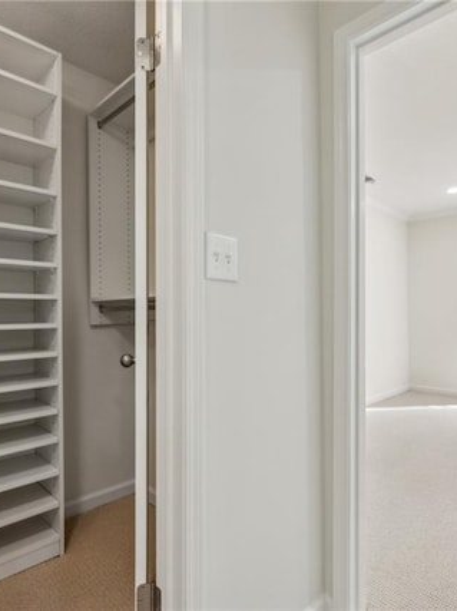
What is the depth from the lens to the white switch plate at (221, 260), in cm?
114.8
